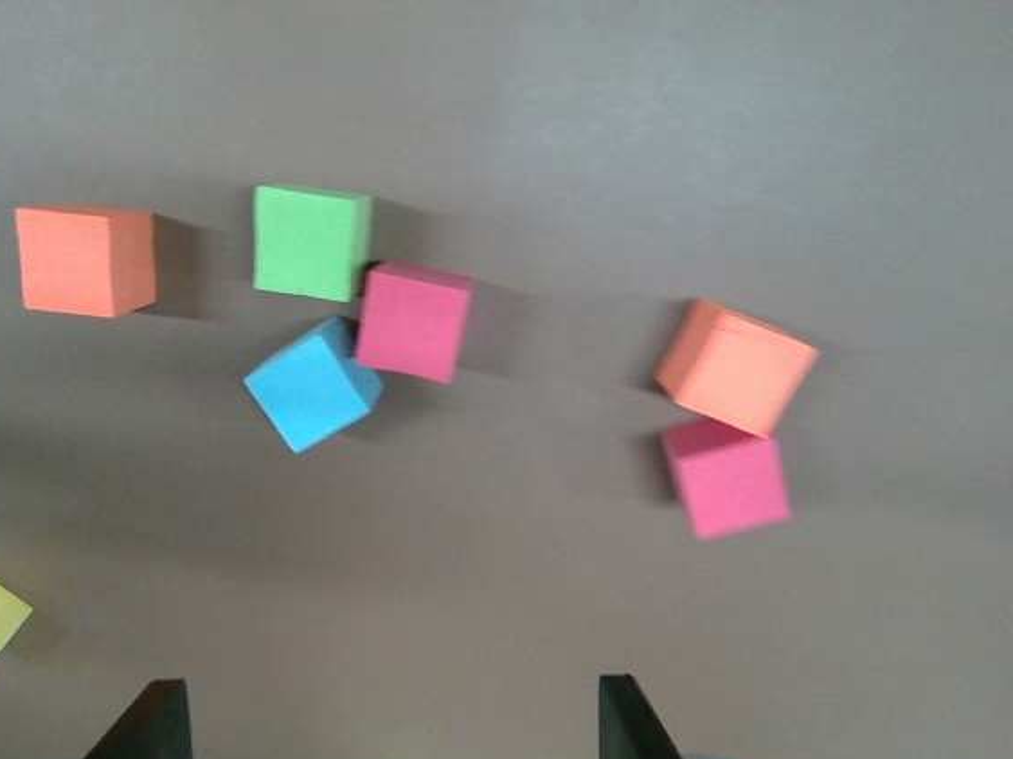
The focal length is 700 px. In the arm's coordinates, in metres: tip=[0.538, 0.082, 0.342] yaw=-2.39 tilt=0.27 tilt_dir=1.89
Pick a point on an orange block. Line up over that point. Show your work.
Orange block: pixel (87, 256)
Going straight down, the gripper lands at: (475, 347)
Gap right in the picture: about -0.234 m
Gap up in the picture: about 0.070 m
Picture right, in the arm's axes = (cos(yaw), sin(yaw)) = (cos(-2.39), sin(-2.39)) = (-0.731, -0.683)
Picture up, in the arm's axes = (-sin(yaw), cos(yaw)) = (0.683, -0.731)
Move = gap right * picture right + gap up * picture up = -0.234 * (-0.731, -0.683) + 0.070 * (0.683, -0.731) = (0.219, 0.109) m
New position = tip + move = (0.538, 0.082) + (0.219, 0.109) = (0.757, 0.191) m
Length of the move = sqrt(0.219^2 + 0.109^2) = 0.245 m
Already lined up (within 0.02 m)? 0.245 >= 0.02, so no
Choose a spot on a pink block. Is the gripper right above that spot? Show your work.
Pink block: pixel (727, 472)
Going straight down, the gripper lands at: (475, 347)
Gap right in the picture: about 0.164 m
Gap up in the picture: about -0.067 m
Picture right, in the arm's axes = (cos(yaw), sin(yaw)) = (cos(-2.39), sin(-2.39)) = (-0.731, -0.683)
Picture up, in the arm's axes = (-sin(yaw), cos(yaw)) = (0.683, -0.731)
Move = gap right * picture right + gap up * picture up = 0.164 * (-0.731, -0.683) + (-0.067) * (0.683, -0.731) = (-0.166, -0.063) m
New position = tip + move = (0.538, 0.082) + (-0.166, -0.063) = (0.372, 0.019) m
Length of the move = sqrt((-0.166)^2 + (-0.063)^2) = 0.178 m
Lined up (within 0.02 m)? 0.178 >= 0.02, so no
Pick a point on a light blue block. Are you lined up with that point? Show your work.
Light blue block: pixel (312, 387)
Going straight down, the gripper lands at: (475, 347)
Gap right in the picture: about -0.102 m
Gap up in the picture: about -0.014 m
Picture right, in the arm's axes = (cos(yaw), sin(yaw)) = (cos(-2.39), sin(-2.39)) = (-0.731, -0.683)
Picture up, in the arm's axes = (-sin(yaw), cos(yaw)) = (0.683, -0.731)
Move = gap right * picture right + gap up * picture up = -0.102 * (-0.731, -0.683) + (-0.014) * (0.683, -0.731) = (0.065, 0.080) m
New position = tip + move = (0.538, 0.082) + (0.065, 0.080) = (0.603, 0.162) m
Length of the move = sqrt(0.065^2 + 0.080^2) = 0.103 m
Lined up (within 0.02 m)? 0.103 >= 0.02, so no
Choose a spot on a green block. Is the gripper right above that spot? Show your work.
Green block: pixel (312, 232)
Going straight down, the gripper lands at: (475, 347)
Gap right in the picture: about -0.094 m
Gap up in the picture: about 0.082 m
Picture right, in the arm's axes = (cos(yaw), sin(yaw)) = (cos(-2.39), sin(-2.39)) = (-0.731, -0.683)
Picture up, in the arm's axes = (-sin(yaw), cos(yaw)) = (0.683, -0.731)
Move = gap right * picture right + gap up * picture up = -0.094 * (-0.731, -0.683) + 0.082 * (0.683, -0.731) = (0.125, 0.004) m
New position = tip + move = (0.538, 0.082) + (0.125, 0.004) = (0.663, 0.086) m
Length of the move = sqrt(0.125^2 + 0.004^2) = 0.125 m
Lined up (within 0.02 m)? 0.125 >= 0.02, so no
